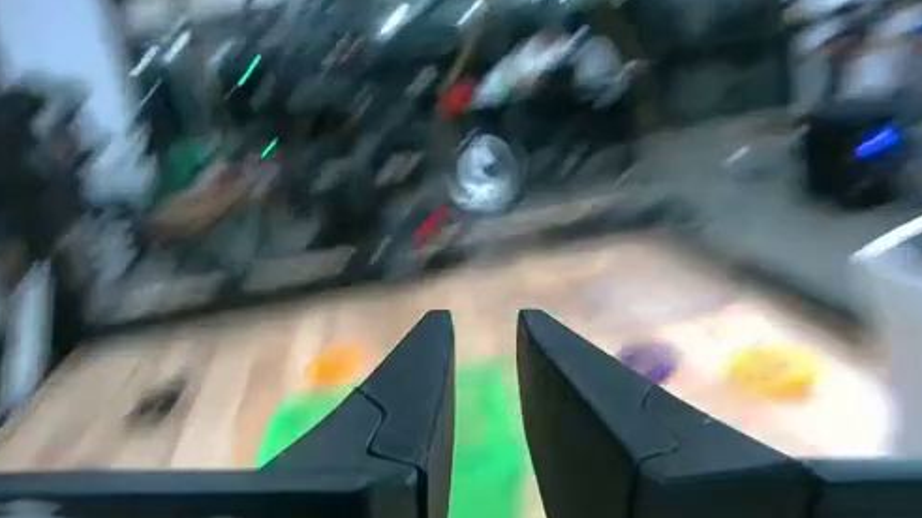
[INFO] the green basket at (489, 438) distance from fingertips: 0.312 meters
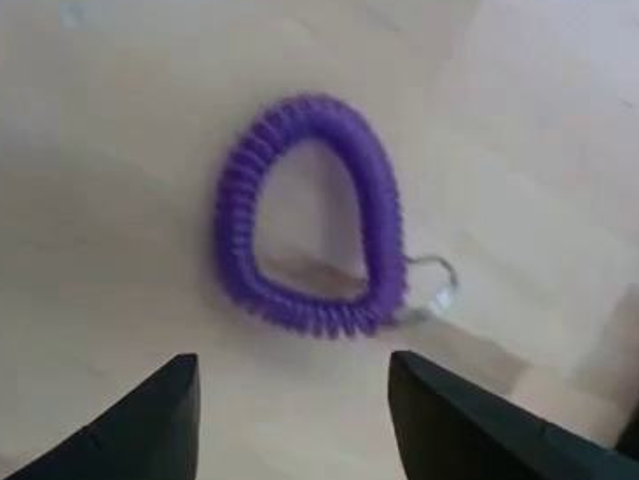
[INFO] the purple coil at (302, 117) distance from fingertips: 0.061 meters
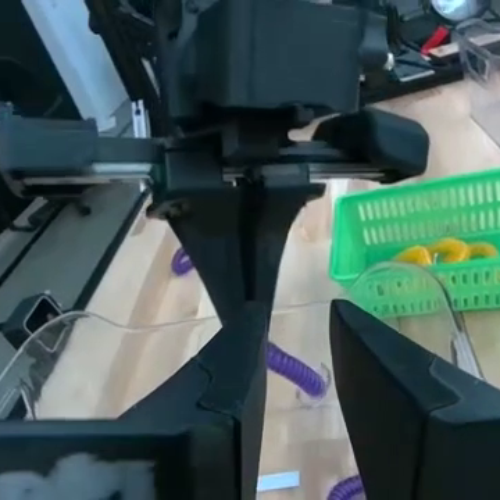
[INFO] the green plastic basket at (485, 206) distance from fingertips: 0.323 meters
